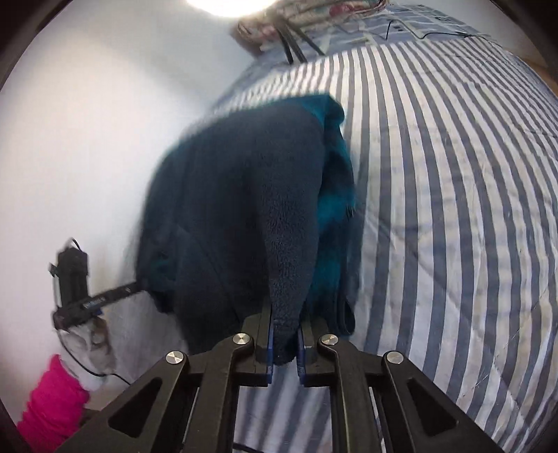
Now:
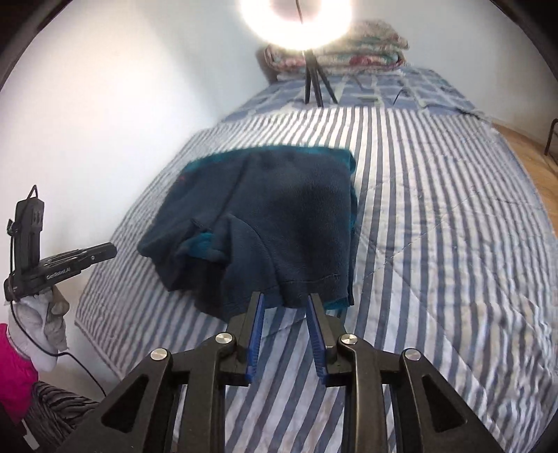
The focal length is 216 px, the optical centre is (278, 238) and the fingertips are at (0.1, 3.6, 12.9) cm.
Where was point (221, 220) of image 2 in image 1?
[173, 236]
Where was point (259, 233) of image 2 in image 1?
[203, 245]
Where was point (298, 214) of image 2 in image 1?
[245, 202]
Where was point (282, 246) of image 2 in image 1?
[230, 252]
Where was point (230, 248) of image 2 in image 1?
[177, 277]
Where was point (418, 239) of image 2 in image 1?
[453, 208]
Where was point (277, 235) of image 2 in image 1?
[225, 239]
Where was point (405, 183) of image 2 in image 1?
[420, 125]
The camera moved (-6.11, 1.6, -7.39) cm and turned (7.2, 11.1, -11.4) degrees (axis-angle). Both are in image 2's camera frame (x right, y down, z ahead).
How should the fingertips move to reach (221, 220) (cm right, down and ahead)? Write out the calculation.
In image 1: (173, 236)
Lens distortion: small
Without the rotation = (173, 236) rotated by (-7.2, -11.1, 11.4) degrees = (115, 237)
Disparity in x = 115 - 221 = -106 px
Pixels from centre = 115 - 278 = -163 px
Depth = (focal length * move right - pixels from centre * move ahead) / disparity = (216 * (-6.11) - (-163) * (-7.39)) / (-106) = (-1319.76 - 1204.57) / (-106) = -2524.33 / (-106) = 23.8 cm
Right of the camera = (x - centre x) * depth / focal length = (221 - 278) * 23.8 / 216 = -6.3 cm
Down from the camera = (y - centre y) * depth / focal length = (220 - 238) * 23.8 / 216 = -2.0 cm
Offset = (right, down, depth) - fingertips = (-6.3, -2.0, 23.8) - (0.1, 3.6, 12.9) = (-6.4, -5.6, 10.9) cm
Between the fingers? no
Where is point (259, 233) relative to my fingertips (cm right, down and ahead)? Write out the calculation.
In image 1: (203, 245)
Lens distortion: small
Without the rotation = (203, 245) rotated by (-7.2, -11.1, 11.4) degrees = (149, 253)
Disparity in x = 149 - 259 = -110 px
Pixels from centre = 149 - 278 = -129 px
Depth = (focal length * move right - pixels from centre * move ahead) / disparity = (216 * (-6.11) - (-129) * (-7.39)) / (-110) = (-1319.76 - 953.31) / (-110) = -2273.07 / (-110) = 20.7 cm
Right of the camera = (x - centre x) * depth / focal length = (259 - 278) * 20.7 / 216 = -1.8 cm
Down from the camera = (y - centre y) * depth / focal length = (233 - 238) * 20.7 / 216 = -0.5 cm
Offset = (right, down, depth) - fingertips = (-1.8, -0.5, 20.7) - (0.1, 3.6, 12.9) = (-1.9, -4.1, 7.8) cm
Between the fingers? no
